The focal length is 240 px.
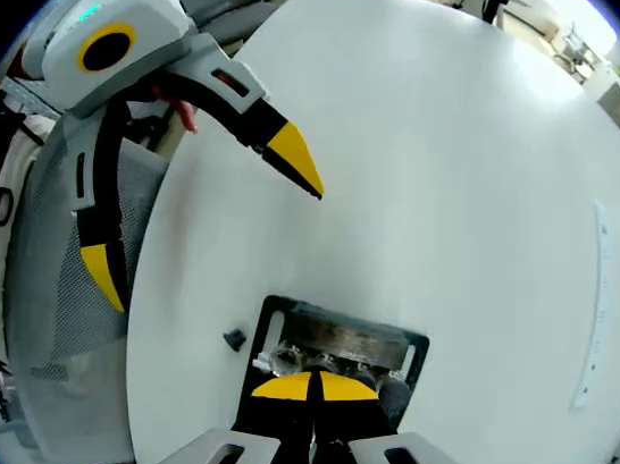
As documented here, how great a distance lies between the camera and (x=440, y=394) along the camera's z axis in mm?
153

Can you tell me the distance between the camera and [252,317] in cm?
19.1

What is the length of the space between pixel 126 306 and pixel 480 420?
1.057 ft

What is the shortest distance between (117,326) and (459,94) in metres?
0.528

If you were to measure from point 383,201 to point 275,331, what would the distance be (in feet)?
0.470

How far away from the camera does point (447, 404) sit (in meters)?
0.148

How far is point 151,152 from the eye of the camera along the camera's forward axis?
235mm

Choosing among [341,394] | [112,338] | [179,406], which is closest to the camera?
[341,394]

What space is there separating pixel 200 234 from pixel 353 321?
0.160 meters

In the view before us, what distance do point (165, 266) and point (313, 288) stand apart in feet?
0.507

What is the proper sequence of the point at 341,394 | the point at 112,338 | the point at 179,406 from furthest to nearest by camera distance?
the point at 112,338
the point at 179,406
the point at 341,394

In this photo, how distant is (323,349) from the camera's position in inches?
5.41

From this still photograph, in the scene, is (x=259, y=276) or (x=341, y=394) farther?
(x=259, y=276)

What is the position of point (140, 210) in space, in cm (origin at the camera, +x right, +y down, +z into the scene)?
(-19.9, -3.1, 23.3)

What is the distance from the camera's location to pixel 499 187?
0.191 m

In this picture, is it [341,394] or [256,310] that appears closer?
[341,394]

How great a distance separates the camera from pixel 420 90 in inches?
9.04

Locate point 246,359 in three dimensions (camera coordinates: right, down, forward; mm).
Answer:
(-55, 109, 182)

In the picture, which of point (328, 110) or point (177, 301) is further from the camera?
point (328, 110)

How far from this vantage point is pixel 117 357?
214mm

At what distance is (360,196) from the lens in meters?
0.205

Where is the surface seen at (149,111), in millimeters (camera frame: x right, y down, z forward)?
(-959, -765, 1093)

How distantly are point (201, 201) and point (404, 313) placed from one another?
0.215 meters
